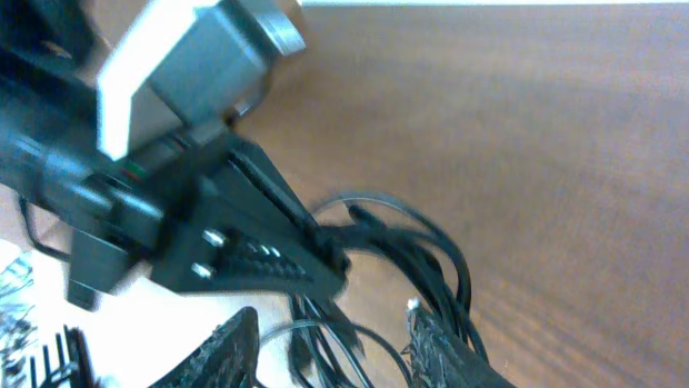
How far does the spot at pixel (482, 200) sit from the spot at pixel (187, 280) in cm?
approximately 27.6 centimeters
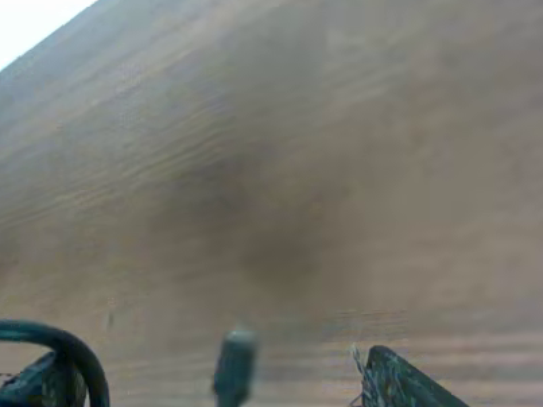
How far does the spot at pixel (433, 69) sit from the spot at pixel (220, 338) in cm?
approximately 19.2 centimeters
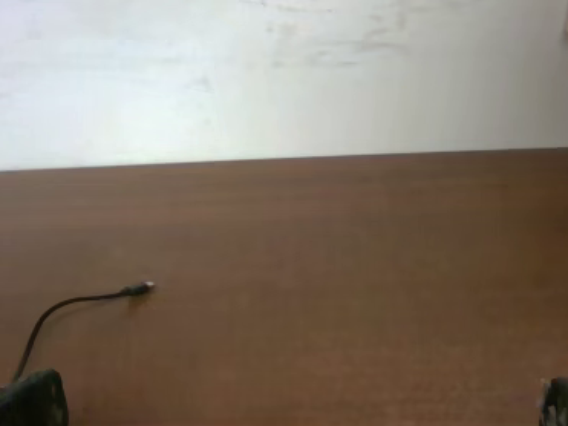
How far does the spot at pixel (380, 279) sit from the spot at pixel (544, 16) in cm?
approximately 37.7 centimeters
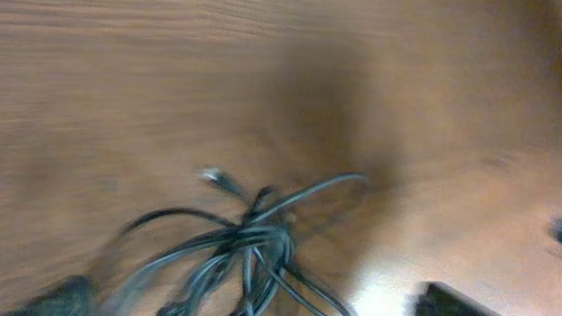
How far does the spot at pixel (77, 249) sit from the spot at pixel (458, 43) in cm?
approximately 50.8 centimeters
